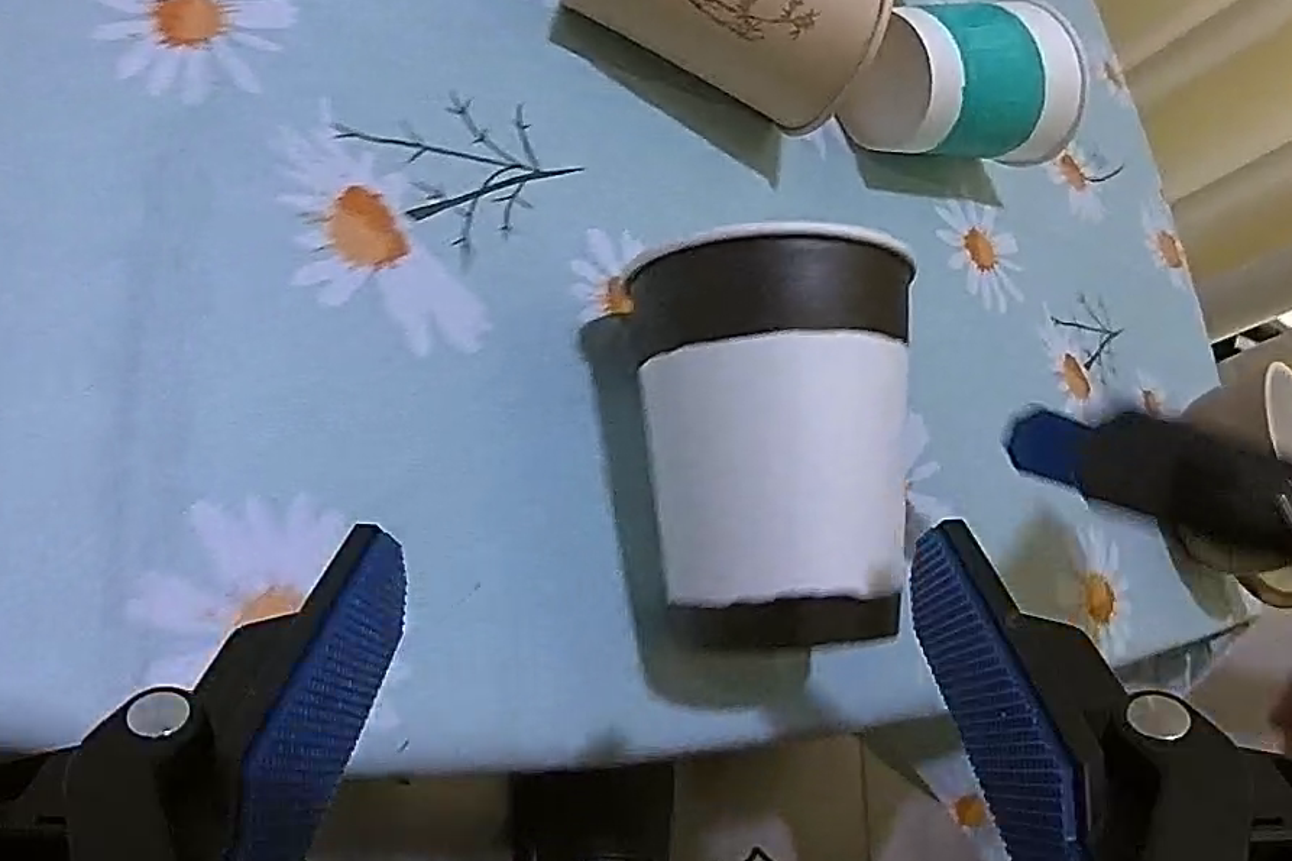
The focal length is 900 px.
Which way in the image would the teal-banded cup at x=961, y=77 need to slide to cover the tan cup at x=760, y=6, right or left? Answer in JSON.
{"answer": "left"}
Looking from the bottom of the picture upward, is the tan cup at x=760, y=6 seen earlier than the black-and-white paper cup at x=768, y=332? Answer in JSON.
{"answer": "no"}
Suppose the tan cup at x=760, y=6 gets towed away from the teal-banded cup at x=961, y=77. Which side of the tan cup at x=760, y=6 is at the front, right or left? Answer in JSON.
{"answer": "left"}
